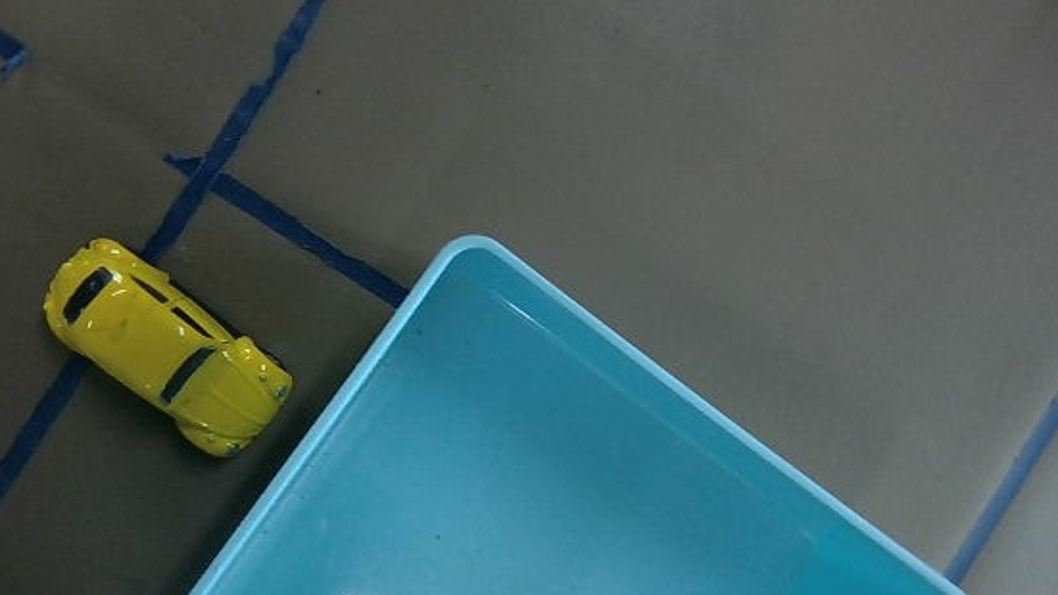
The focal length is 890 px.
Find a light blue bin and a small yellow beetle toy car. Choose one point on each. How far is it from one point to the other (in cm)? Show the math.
Light blue bin: pixel (525, 571), depth ~ 41.1 cm
Small yellow beetle toy car: pixel (114, 309), depth ~ 35.1 cm
Gap in the image plane ~ 20.3 cm
Depth gap = 41.1 - 35.1 = 6.0 cm
Distance = sqrt(gap in the image plane**2 + depth gap**2) = sqrt(20.3**2 + 6.0**2) = 21.2 cm
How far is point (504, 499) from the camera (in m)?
0.409
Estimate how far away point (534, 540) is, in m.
0.411
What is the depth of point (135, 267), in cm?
37.0
